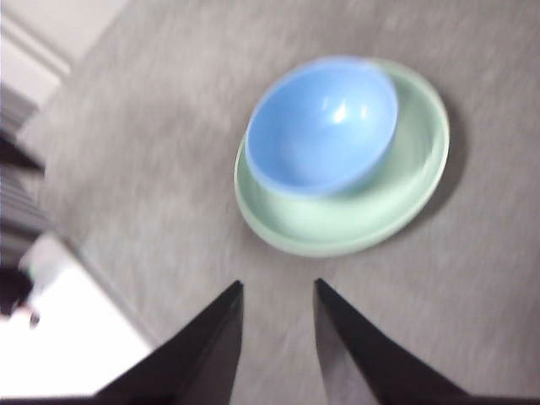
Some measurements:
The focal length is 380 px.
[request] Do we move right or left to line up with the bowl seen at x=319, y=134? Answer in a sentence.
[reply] That's right.
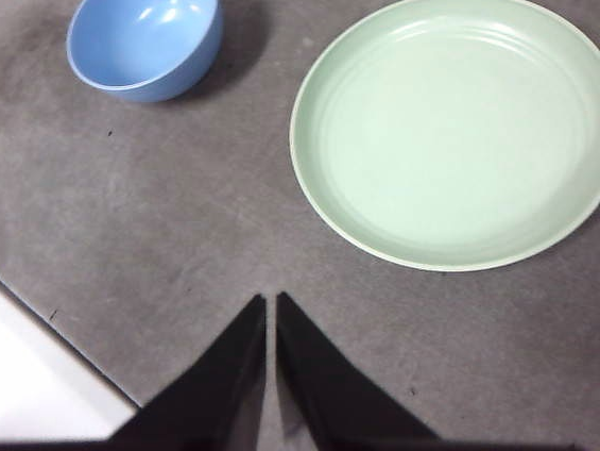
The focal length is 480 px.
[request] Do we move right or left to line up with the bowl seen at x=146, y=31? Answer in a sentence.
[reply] That's left.
